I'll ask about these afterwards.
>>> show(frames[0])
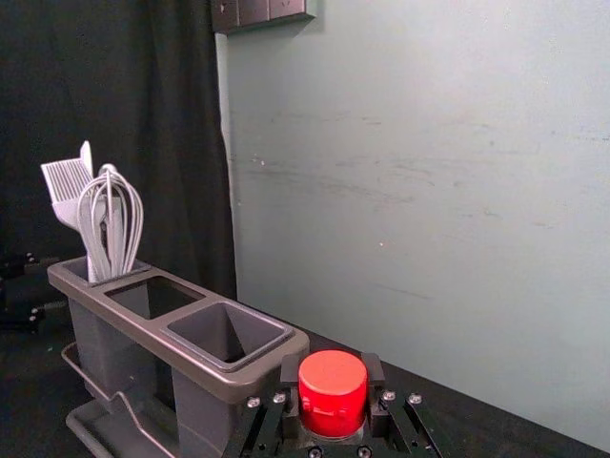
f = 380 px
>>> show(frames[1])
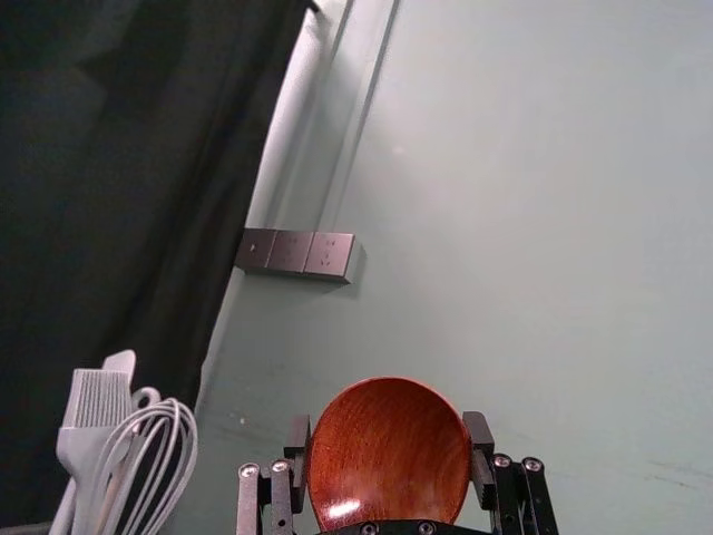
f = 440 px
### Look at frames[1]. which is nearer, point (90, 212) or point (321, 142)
Looking at point (90, 212) and point (321, 142), the camera sits closer to point (90, 212).

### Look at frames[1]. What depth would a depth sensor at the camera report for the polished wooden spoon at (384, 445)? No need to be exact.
Along the camera's viewing axis, the polished wooden spoon at (384, 445) is 17 cm out.

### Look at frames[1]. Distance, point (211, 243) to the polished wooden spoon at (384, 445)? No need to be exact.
Between point (211, 243) and the polished wooden spoon at (384, 445), the distance is 79 cm.

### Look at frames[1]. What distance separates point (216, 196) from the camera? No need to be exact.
Point (216, 196) is at a depth of 90 cm.

